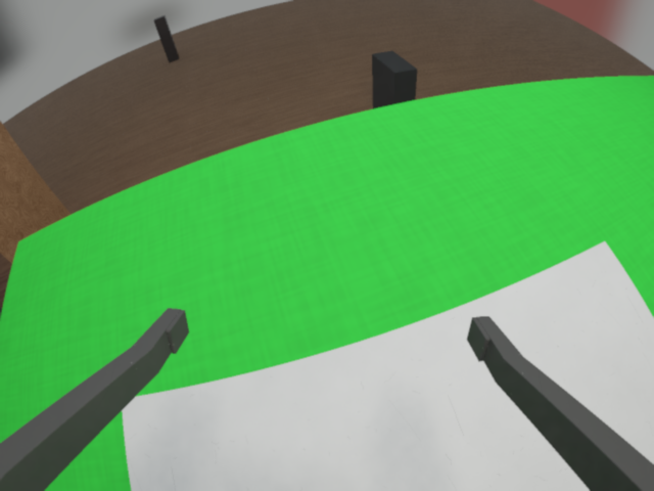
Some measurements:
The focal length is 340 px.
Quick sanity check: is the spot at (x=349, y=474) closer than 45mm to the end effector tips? no
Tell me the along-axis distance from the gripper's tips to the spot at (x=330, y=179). 20.1cm
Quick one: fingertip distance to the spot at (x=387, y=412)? 10.1cm
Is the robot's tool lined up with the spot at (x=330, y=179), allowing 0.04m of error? yes
